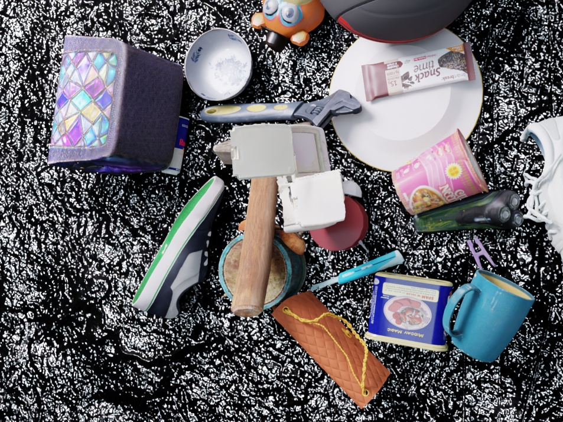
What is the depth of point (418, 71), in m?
0.770
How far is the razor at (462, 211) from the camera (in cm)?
75.0
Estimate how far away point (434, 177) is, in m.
0.703
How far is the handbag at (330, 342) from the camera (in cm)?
76.4
